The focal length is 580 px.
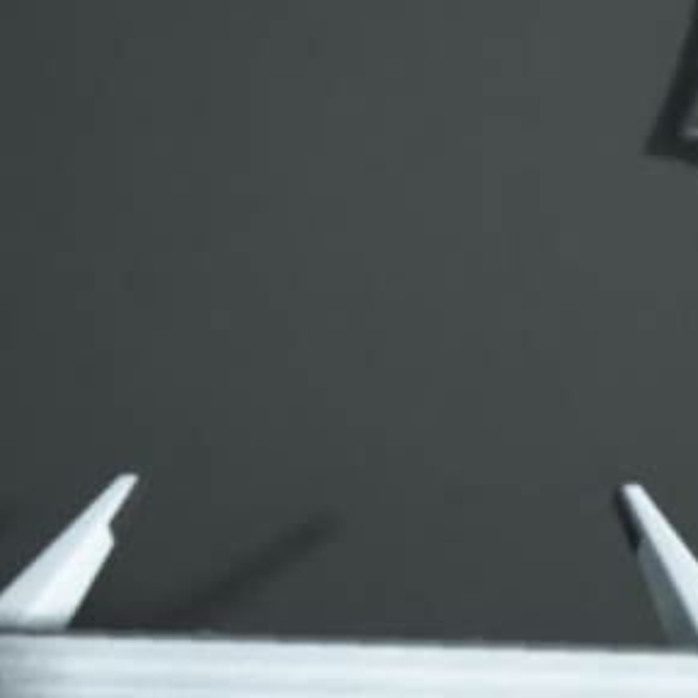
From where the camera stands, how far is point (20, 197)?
160 millimetres

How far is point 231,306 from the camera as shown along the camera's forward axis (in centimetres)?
16.9

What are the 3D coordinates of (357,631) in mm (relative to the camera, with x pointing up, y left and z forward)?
(-119, -6, 242)

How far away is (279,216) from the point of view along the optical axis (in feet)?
0.505

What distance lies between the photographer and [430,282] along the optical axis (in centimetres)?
15.8

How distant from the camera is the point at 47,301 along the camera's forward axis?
0.175 metres

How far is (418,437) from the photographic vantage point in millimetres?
186

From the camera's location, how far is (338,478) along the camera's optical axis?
199mm

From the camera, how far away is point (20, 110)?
148 millimetres

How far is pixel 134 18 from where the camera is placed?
5.28 inches
